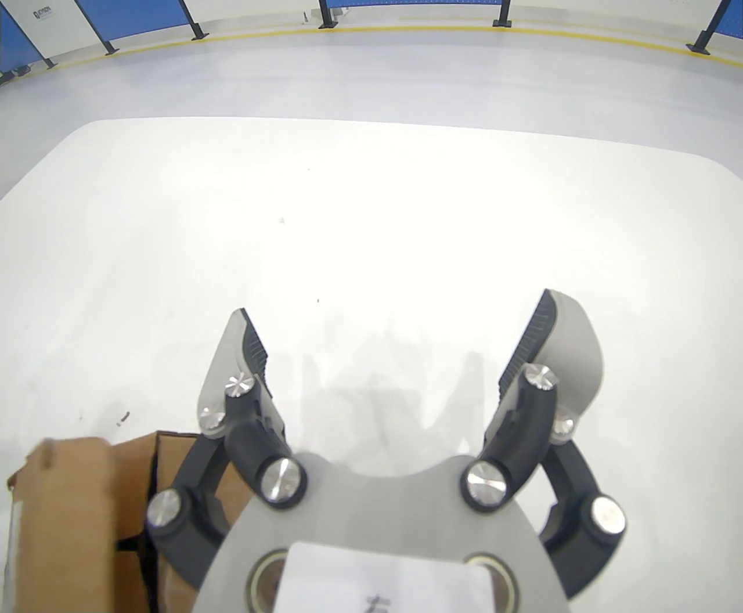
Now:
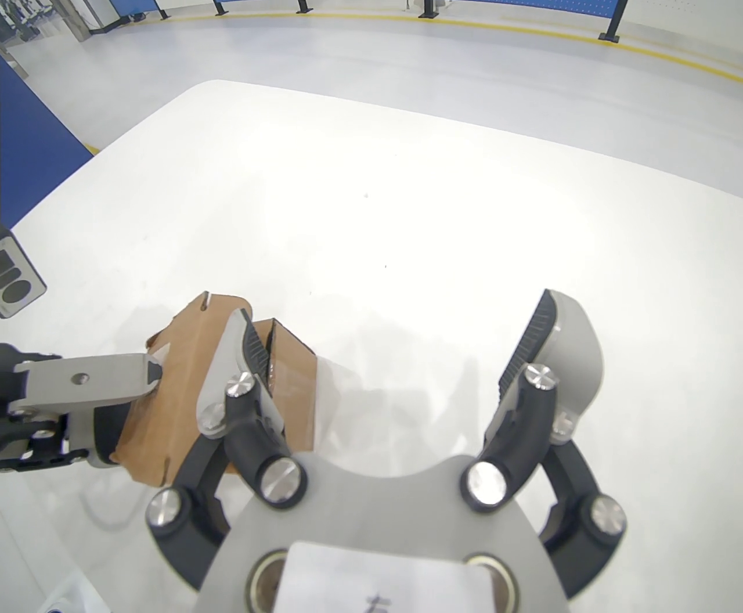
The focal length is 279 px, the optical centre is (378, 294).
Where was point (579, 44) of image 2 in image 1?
[475, 33]
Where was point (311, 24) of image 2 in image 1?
[209, 49]
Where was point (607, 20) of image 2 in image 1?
[497, 6]
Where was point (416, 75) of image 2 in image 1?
[327, 85]
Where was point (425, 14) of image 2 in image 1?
[324, 24]
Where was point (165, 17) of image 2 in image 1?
[51, 66]
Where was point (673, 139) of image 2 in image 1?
[576, 107]
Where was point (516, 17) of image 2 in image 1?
[411, 17]
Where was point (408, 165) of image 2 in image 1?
[326, 179]
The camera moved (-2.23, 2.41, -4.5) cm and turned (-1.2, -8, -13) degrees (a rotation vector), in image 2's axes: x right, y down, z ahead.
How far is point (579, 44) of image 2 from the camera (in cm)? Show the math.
Same point in image 1: (475, 33)
Lens distortion: too large to triangulate
Depth by eye ≈ 188.4 cm
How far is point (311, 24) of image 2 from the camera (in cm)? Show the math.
Same point in image 1: (209, 49)
Lens distortion: too large to triangulate
Depth by eye ≈ 257.6 cm
